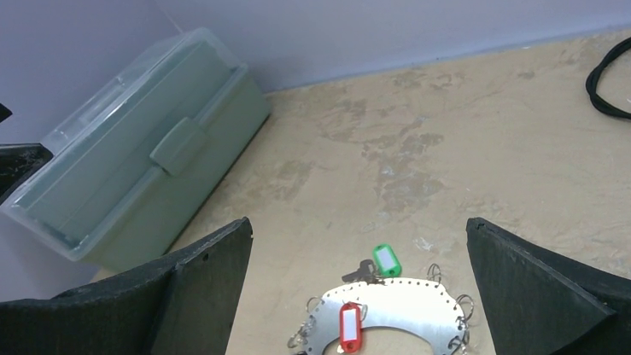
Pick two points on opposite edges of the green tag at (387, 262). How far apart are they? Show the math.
Real size ≈ 4.0 cm
Edge pixels: (379, 246), (394, 276)
Size in pixels = sqrt((394 - 379)^2 + (276 - 246)^2) = 34 px
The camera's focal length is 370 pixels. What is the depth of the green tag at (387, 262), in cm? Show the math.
Distance from the camera = focal length * real size / size in pixels = 370 * 4.0 / 34 = 43.5 cm
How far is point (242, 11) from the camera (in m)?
0.761
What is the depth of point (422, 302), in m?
0.367
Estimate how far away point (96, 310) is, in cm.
6.3
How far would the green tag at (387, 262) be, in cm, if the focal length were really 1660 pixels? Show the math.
Distance from the camera = focal length * real size / size in pixels = 1660 * 4.0 / 34 = 195.3 cm
